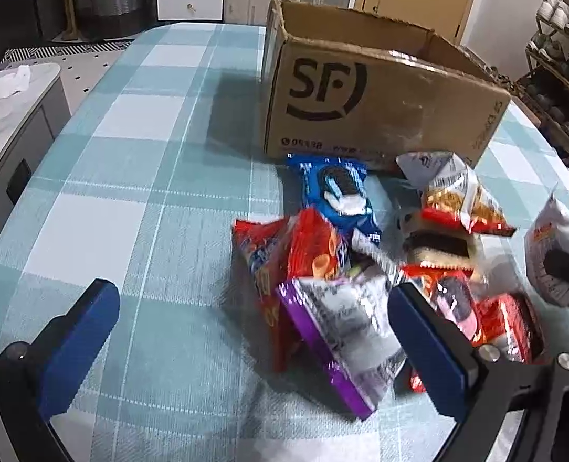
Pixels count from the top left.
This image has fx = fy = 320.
how far away is the cardboard box at (373, 96) from the camera in this shot
I need it in cm. Round it. Answer: 24 centimeters
Where along the depth axis is the point at (265, 261), counting from the camera in cm? Round it. Answer: 19 centimeters
Let me check the distance from the cardboard box at (373, 96) to the point at (371, 160). I need it in cm. Round it. Answer: 7 centimeters
From this vantage point, how far off is the point at (469, 49) in cm? Round it. Answer: 269 centimeters
what is distance of the point at (216, 388) to the camera
I need it in cm. Round it. Answer: 18 centimeters
Could you figure out which of the point at (371, 160) and the point at (90, 18) is farther away? Answer: The point at (90, 18)
Taking the point at (481, 231) as the closer one, how much farther is the point at (247, 1) in cm? Round it. Answer: 132 centimeters
